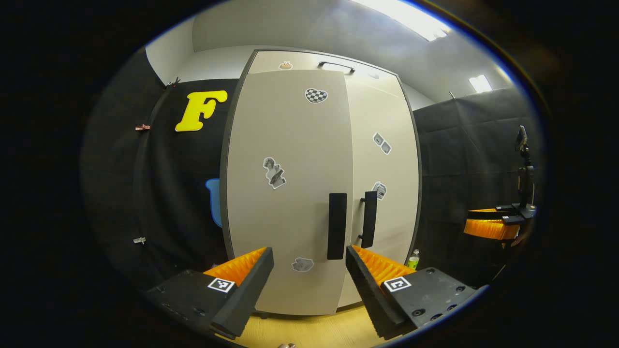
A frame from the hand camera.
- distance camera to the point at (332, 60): 0.38 meters
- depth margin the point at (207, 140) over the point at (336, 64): 0.27 meters
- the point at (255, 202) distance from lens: 0.29 meters
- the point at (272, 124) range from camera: 0.30 meters
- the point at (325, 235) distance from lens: 0.29 meters
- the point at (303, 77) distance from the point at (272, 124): 0.16 meters
